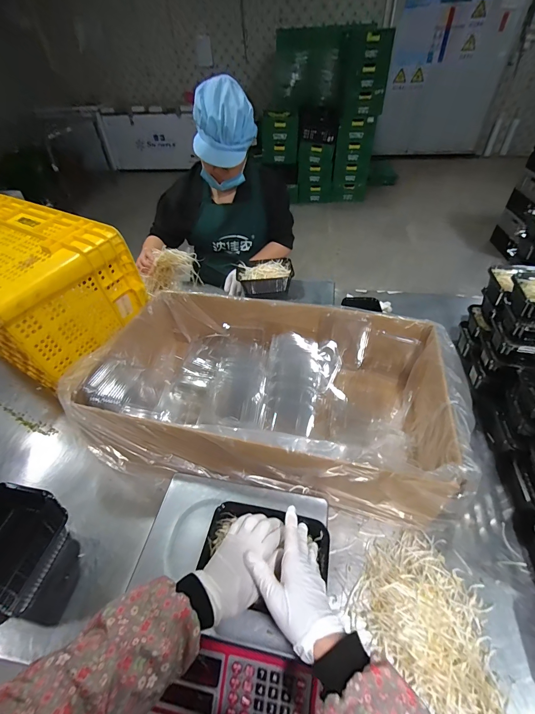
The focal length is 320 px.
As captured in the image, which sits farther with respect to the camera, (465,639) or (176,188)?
(176,188)

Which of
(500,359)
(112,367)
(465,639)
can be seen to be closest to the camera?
(465,639)

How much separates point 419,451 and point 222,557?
46.4 cm

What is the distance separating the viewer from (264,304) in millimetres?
830

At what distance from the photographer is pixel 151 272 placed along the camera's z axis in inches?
37.48

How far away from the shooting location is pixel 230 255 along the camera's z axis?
3.802 ft

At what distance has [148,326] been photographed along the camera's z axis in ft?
2.802

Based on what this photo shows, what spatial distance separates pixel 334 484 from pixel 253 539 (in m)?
0.187

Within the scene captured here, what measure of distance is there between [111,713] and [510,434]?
2.634 ft

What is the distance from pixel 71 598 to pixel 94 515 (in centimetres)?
13.7

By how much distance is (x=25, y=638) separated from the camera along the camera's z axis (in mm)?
536

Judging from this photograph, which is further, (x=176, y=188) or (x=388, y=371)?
(x=176, y=188)

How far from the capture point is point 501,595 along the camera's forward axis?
1.797ft

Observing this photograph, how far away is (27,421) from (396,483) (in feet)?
2.880

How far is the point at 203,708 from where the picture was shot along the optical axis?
0.438 metres

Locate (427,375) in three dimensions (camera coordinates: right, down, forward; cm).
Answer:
(36.7, 4.2, 72.7)

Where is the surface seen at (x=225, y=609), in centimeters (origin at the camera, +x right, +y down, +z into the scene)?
(-5.1, 30.7, 38.7)

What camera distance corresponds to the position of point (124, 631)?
337mm

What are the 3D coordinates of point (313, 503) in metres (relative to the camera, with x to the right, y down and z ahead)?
(0.081, 0.258, 0.559)

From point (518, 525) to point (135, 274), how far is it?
1012 millimetres

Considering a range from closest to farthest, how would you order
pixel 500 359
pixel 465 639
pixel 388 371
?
pixel 465 639 → pixel 500 359 → pixel 388 371

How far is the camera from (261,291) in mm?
1002
